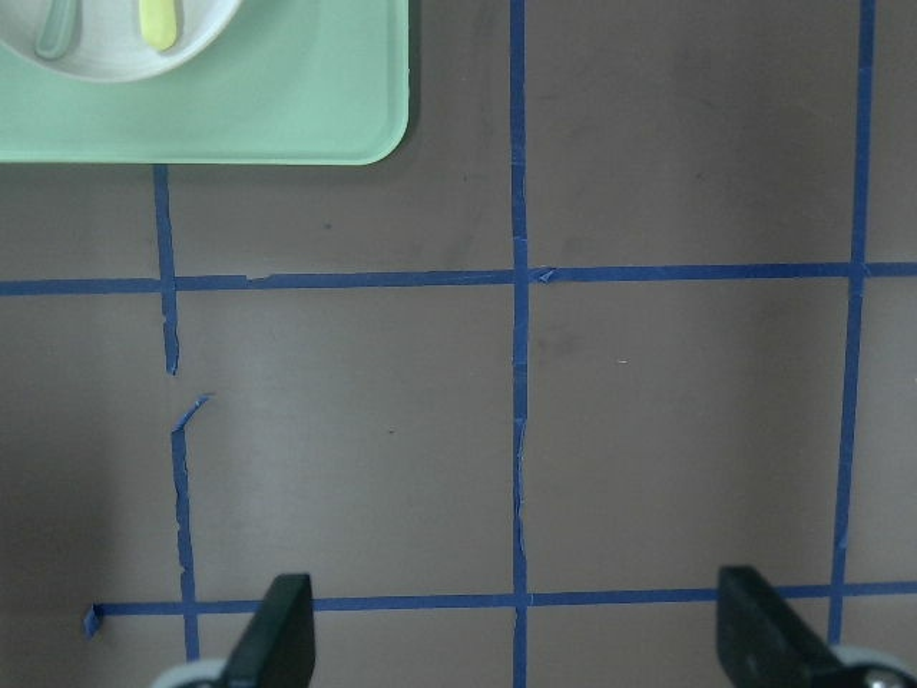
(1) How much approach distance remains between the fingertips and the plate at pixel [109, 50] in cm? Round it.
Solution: approx. 30 centimeters
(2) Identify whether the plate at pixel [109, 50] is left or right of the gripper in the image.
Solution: left
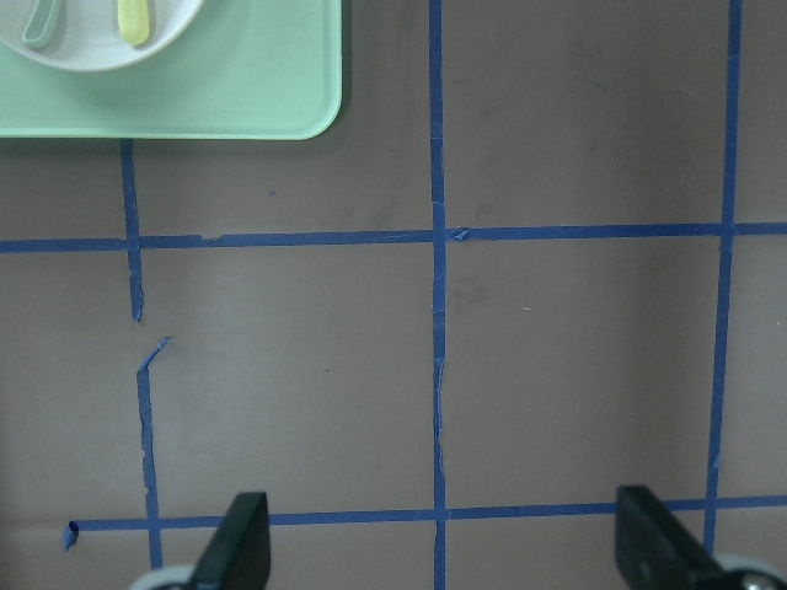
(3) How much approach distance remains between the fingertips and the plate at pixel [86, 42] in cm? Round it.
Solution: approx. 29 centimeters
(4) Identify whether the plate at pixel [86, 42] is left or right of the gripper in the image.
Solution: left
